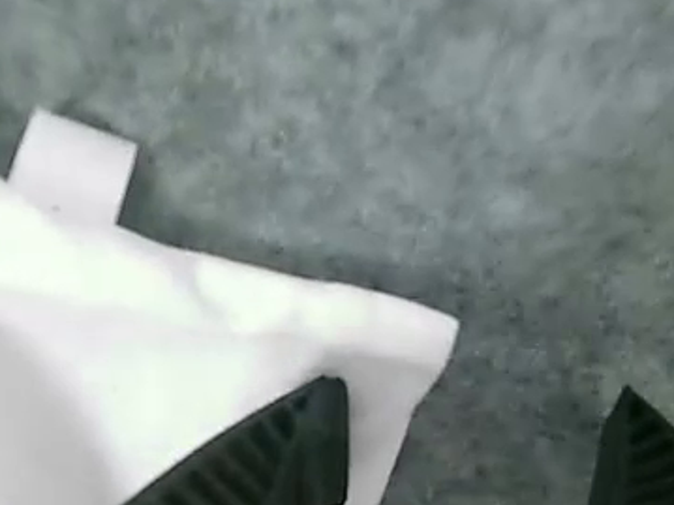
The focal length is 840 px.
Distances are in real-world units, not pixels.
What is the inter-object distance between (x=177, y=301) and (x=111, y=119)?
0.026 meters

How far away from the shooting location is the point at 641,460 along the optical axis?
0.102m

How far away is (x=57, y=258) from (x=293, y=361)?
0.110ft

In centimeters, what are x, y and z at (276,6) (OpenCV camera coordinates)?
(-0.8, -3.3, 11.6)

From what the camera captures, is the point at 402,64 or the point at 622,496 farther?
the point at 402,64

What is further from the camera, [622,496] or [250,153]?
[250,153]

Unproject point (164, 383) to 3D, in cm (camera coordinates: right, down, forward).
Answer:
(-2.3, 1.8, 11.7)

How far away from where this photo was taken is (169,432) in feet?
0.388

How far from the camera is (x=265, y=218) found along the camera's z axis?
119 mm

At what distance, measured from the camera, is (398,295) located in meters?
0.121

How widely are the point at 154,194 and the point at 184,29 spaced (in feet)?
0.074

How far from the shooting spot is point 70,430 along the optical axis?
11.7 cm

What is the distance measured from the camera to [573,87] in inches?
4.66

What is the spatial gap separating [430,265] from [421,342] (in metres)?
0.011

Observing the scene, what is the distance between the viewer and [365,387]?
11.9 cm

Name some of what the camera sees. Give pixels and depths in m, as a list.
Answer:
- white shirt (62,325): 0.115 m
- small white tag (74,169): 0.116 m

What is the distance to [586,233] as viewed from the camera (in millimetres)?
121
